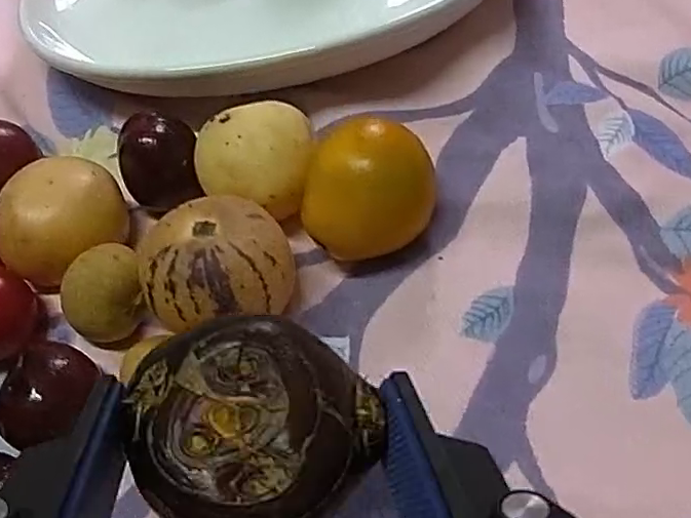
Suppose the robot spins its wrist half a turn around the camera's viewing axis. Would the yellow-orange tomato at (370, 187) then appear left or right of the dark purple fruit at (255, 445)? Left.
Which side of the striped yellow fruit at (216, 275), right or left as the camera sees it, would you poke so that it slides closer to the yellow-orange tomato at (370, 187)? Left.
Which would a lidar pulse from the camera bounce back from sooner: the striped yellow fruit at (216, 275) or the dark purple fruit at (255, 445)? The dark purple fruit.
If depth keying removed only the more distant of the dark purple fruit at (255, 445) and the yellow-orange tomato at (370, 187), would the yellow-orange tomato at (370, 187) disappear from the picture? Yes.
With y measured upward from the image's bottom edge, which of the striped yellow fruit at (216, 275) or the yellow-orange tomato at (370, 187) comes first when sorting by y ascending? The striped yellow fruit.
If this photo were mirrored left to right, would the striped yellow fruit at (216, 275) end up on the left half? No.
